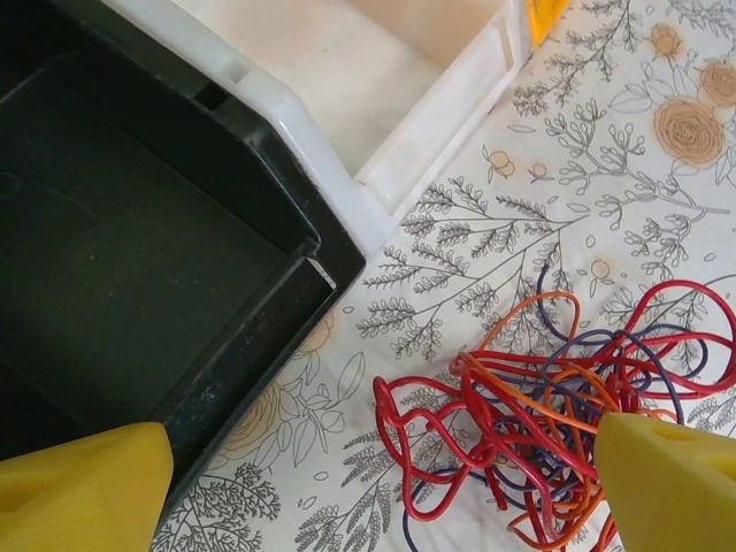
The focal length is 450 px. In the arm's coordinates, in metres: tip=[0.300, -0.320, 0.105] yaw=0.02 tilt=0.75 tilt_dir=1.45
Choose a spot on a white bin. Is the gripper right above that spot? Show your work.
White bin: pixel (374, 89)
Going straight down, the gripper lands at: (351, 426)
Error right in the image ≈ 0.009 m
Error up in the image ≈ 0.153 m
Image right, in the arm's axes = (cos(yaw), sin(yaw)) = (cos(0.02), sin(0.02)) = (1.000, 0.020)
Image up, in the arm's axes = (-sin(yaw), cos(yaw)) = (-0.020, 1.000)
Move = error right × image right + error up × image up = 0.009 × (1.000, 0.020) + 0.153 × (-0.020, 1.000) = (0.006, 0.153) m
Target = tip + move = (0.300, -0.320) + (0.006, 0.153) = (0.306, -0.167) m
Distance to move = √(0.006² + 0.153²) = 0.153 m
Lined up (within 0.02 m)? 0.153 ≥ 0.02, so no
